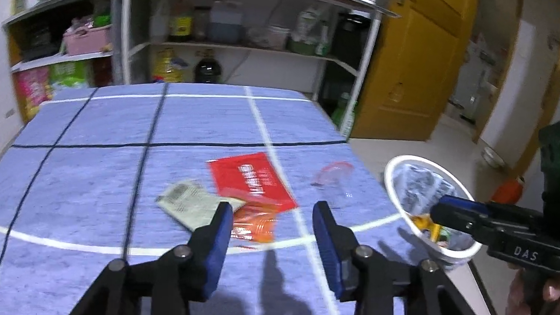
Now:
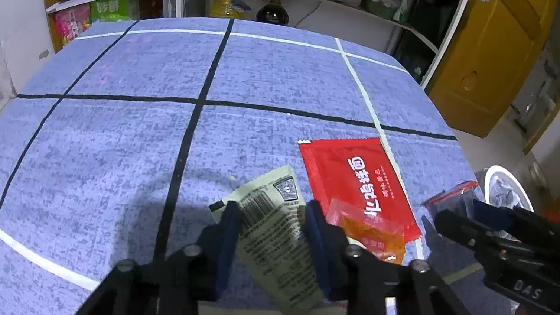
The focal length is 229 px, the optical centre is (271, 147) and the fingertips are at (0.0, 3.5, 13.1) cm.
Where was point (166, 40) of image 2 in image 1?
[120, 104]
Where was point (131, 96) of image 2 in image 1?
[103, 144]
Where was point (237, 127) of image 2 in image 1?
[170, 157]
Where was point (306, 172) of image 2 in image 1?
[212, 176]
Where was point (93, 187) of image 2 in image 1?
[88, 197]
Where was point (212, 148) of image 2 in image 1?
[155, 170]
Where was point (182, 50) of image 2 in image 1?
[132, 111]
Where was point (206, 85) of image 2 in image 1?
[150, 134]
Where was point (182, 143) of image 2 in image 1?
[138, 168]
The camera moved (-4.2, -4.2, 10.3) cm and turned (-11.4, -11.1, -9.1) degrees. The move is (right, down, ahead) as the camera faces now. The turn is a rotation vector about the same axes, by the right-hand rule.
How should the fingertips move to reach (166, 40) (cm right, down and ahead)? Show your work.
Same point in image 1: (120, 104)
Lens distortion: too large to triangulate
Estimated depth ≈ 25.1 cm
Right of the camera ≈ -13.6 cm
Down from the camera ≈ -13.9 cm
Offset = (right, down, depth) − fingertips = (-13.6, -13.9, 25.1) − (0.0, 3.5, 13.1) = (-13.6, -17.4, 12.0) cm
Between the fingers? no
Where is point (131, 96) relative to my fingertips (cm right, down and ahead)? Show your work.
Same point in image 1: (103, 144)
Lens distortion: too large to triangulate
Estimated depth ≈ 17.6 cm
Right of the camera ≈ -12.8 cm
Down from the camera ≈ -4.7 cm
Offset = (right, down, depth) − fingertips = (-12.8, -4.7, 17.6) − (0.0, 3.5, 13.1) = (-12.8, -8.2, 4.5) cm
Between the fingers? no
